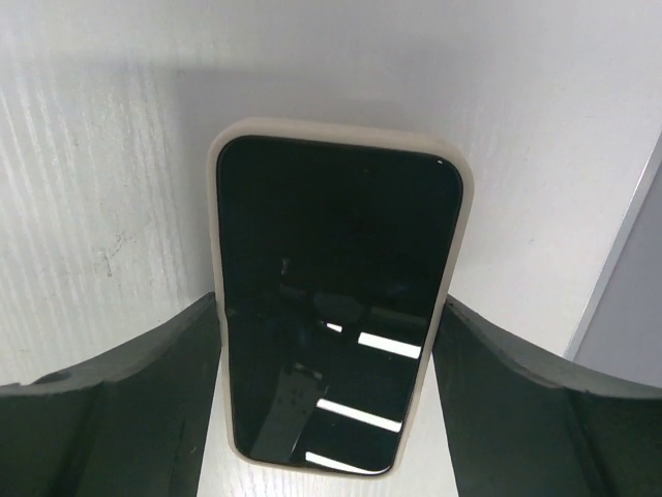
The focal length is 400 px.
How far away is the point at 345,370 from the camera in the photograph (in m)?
0.143

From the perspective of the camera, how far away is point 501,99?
0.444 ft

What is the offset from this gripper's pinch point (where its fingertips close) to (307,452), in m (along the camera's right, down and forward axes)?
(-0.009, 0.063, 0.014)

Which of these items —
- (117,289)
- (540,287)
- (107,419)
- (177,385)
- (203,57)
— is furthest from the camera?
(540,287)

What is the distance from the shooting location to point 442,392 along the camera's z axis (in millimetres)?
128

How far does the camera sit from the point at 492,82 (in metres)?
0.132

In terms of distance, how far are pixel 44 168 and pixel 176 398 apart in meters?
0.087

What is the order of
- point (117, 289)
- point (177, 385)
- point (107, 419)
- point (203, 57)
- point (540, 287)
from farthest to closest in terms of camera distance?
point (540, 287)
point (117, 289)
point (203, 57)
point (177, 385)
point (107, 419)

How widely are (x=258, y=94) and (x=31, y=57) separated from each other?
0.063 m

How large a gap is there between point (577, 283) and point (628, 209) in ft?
0.119

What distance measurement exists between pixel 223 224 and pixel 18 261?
0.083 metres

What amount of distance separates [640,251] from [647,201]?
30mm

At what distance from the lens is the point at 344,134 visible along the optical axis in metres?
0.109

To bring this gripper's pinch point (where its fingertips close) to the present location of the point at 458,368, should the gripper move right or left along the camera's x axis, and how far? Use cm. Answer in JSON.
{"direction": "right", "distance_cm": 3.6}

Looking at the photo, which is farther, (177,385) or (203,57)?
(203,57)

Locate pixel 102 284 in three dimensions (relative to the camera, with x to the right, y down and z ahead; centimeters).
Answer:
(-8.5, 1.1, 14.9)

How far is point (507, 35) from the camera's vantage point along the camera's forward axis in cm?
12.6

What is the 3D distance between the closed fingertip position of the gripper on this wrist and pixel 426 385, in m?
0.079

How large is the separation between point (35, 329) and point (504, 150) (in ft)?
0.617

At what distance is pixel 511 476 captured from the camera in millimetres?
80

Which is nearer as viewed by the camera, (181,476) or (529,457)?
(529,457)

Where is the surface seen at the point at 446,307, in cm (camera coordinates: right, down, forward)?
(3.6, 1.7, 12.7)

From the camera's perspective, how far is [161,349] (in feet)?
0.304

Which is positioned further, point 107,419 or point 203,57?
point 203,57

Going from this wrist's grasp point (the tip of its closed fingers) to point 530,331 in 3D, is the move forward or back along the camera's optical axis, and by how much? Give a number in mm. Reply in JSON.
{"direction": "forward", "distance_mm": 38}

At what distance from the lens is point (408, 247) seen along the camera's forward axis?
11.8 centimetres

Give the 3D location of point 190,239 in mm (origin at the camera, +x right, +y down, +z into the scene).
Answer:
(-51, -5, 144)
